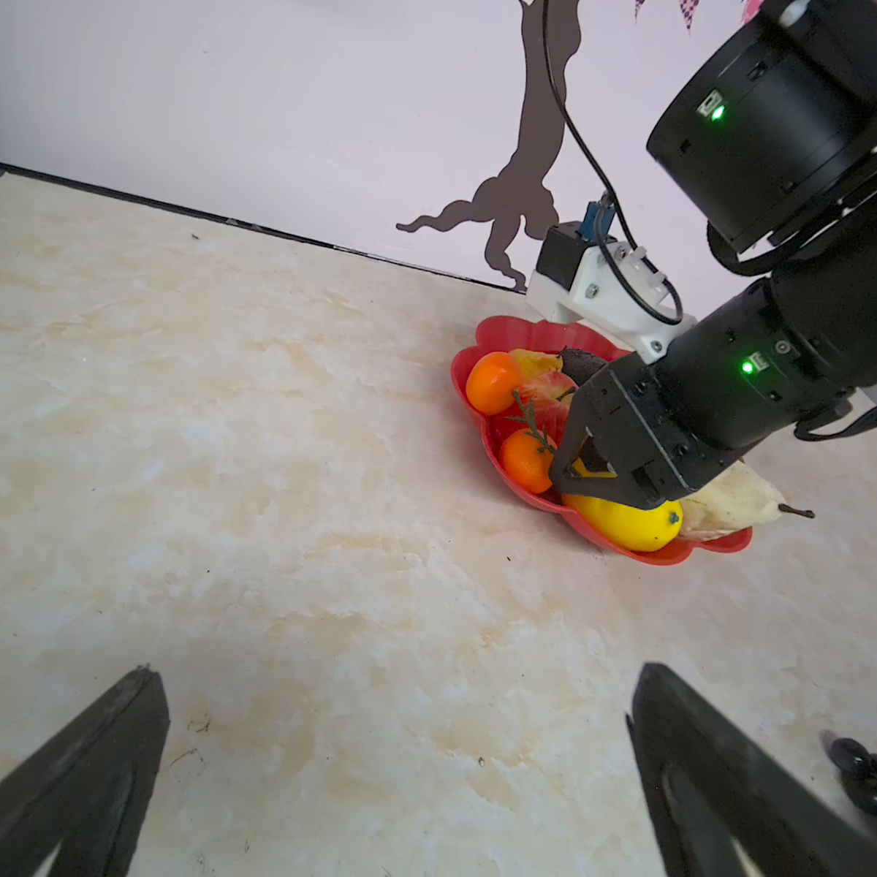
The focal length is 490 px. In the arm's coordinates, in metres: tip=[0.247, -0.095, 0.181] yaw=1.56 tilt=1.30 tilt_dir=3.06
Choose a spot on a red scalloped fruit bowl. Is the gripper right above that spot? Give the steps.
Red scalloped fruit bowl: pixel (517, 332)
Spot straight below the gripper: (292, 855)
Gap right in the image ≈ 0.155 m
Gap up in the image ≈ 0.353 m
Image right, in the arm's axes = (cos(yaw), sin(yaw)) = (cos(1.56), sin(1.56)) = (0.011, 1.000)
Image up, in the arm's axes = (-sin(yaw), cos(yaw)) = (-1.000, 0.011)
Move = gap right × image right + gap up × image up = 0.155 × (0.011, 1.000) + 0.353 × (-1.000, 0.011) = (-0.351, 0.159) m
Goal = tip + move = (0.247, -0.095) + (-0.351, 0.159) = (-0.104, 0.064) m
Distance to move = √((-0.351)² + 0.159²) = 0.385 m
Lined up (within 0.02 m)? 0.385 ≥ 0.02, so no
